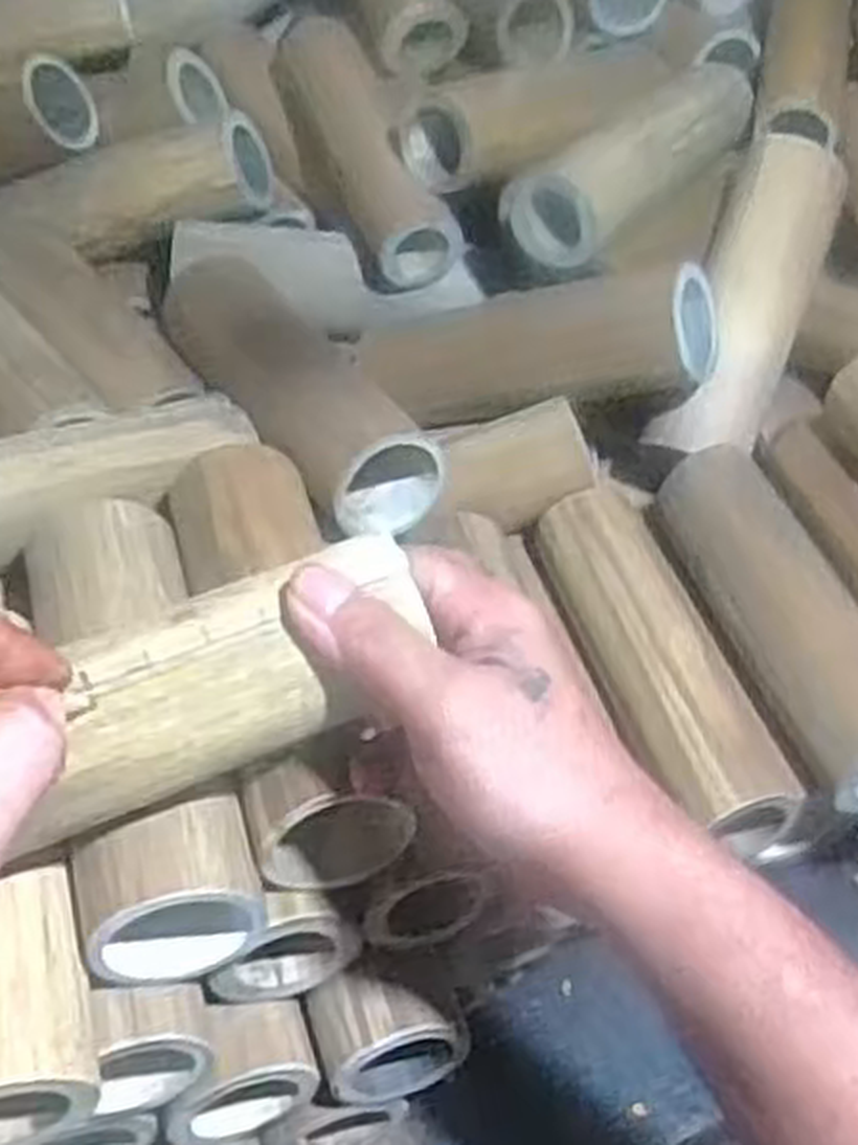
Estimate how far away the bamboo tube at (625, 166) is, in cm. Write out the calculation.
Edges: (512, 240), (753, 93)
Real size ≈ 15.1 cm
Size in the image = sqrt((753 - 512)^2 + (240 - 93)^2) = 282 px
Focal length ≈ 1230 px
Depth = focal length * real size / size in the image = 1230 * 15.1 / 282 = 65.9 cm
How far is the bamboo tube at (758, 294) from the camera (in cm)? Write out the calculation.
Edges: (803, 137), (690, 455)
Real size ≈ 17.4 cm
Size in the image = sqrt((803 - 690)^2 + (455 - 137)^2) = 337 px
Depth = focal length * real size / size in the image = 1230 * 17.4 / 337 = 63.5 cm
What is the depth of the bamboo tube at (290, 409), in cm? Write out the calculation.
Edges: (177, 273), (421, 522)
Real size ≈ 16.1 cm
Size in the image = sqrt((421 - 177)^2 + (522 - 273)^2) = 349 px
Depth = focal length * real size / size in the image = 1230 * 16.1 / 349 = 56.7 cm
